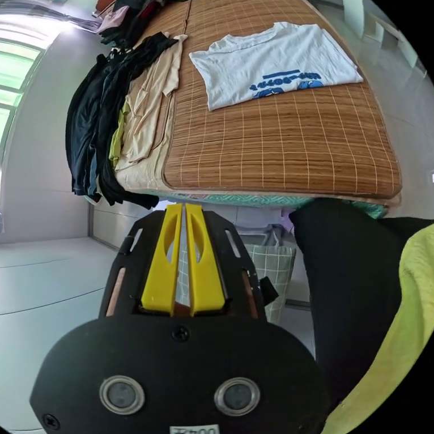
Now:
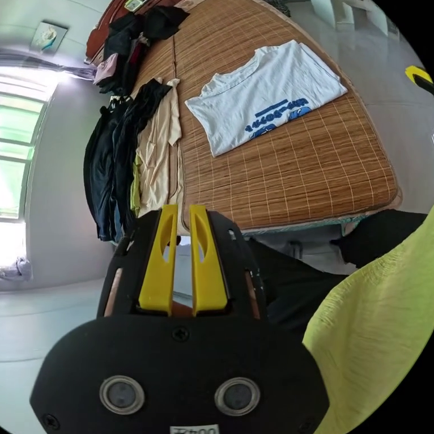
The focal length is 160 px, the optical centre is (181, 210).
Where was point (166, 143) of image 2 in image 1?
[159, 93]
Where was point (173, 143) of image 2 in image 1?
[167, 93]
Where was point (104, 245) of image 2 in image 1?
[78, 200]
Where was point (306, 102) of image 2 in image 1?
[318, 77]
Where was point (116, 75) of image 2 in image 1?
[123, 26]
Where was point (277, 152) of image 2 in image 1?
[281, 116]
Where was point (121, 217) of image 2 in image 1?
[98, 167]
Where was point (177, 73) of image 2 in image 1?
[187, 30]
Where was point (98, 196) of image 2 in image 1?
[77, 144]
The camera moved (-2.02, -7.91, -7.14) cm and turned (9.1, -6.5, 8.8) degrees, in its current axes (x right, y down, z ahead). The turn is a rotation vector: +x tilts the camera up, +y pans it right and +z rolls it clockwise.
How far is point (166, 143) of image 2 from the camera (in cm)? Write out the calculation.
Same point in image 1: (159, 93)
Lens distortion: too large to triangulate
Estimated depth ~ 79.7 cm
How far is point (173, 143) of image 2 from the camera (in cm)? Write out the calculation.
Same point in image 1: (167, 93)
Lens distortion: too large to triangulate
Estimated depth ~ 77.0 cm
